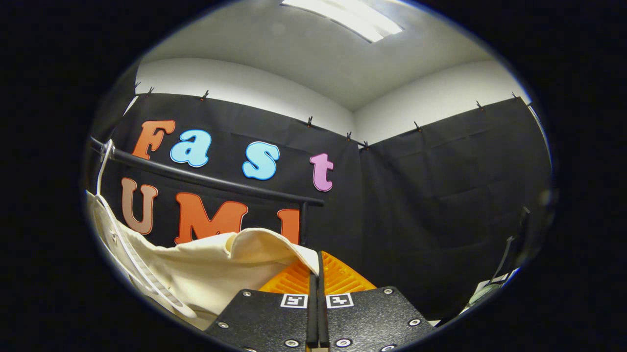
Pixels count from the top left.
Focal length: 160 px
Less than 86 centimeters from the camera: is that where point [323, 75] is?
no
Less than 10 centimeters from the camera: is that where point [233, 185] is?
no
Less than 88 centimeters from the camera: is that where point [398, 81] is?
no
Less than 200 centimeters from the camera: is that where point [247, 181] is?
yes
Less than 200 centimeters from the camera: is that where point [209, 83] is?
yes
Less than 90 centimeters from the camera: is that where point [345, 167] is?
no
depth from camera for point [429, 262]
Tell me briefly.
Approximately 64.2 centimeters.
